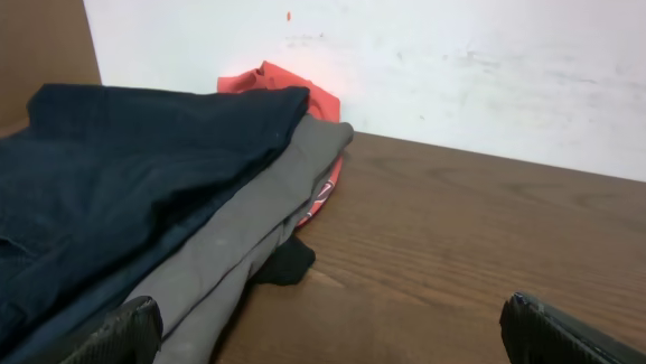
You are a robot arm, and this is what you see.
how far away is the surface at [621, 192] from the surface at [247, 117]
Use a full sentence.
The surface at [621, 192] lies at a distance from the surface at [247, 117] of about 55.4cm.

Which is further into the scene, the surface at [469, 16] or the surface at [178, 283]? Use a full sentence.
Comparing the surface at [469, 16] with the surface at [178, 283], the object at greater depth is the surface at [469, 16].

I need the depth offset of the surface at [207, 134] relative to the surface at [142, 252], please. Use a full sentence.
From the viewpoint, the surface at [207, 134] is farther than the surface at [142, 252] by approximately 18.1cm.

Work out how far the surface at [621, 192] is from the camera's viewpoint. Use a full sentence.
In this image, the depth of the surface at [621, 192] is roughly 52.5cm.

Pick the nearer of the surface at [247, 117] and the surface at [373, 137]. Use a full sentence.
Between the surface at [247, 117] and the surface at [373, 137], the one more in the foreground is the surface at [247, 117].

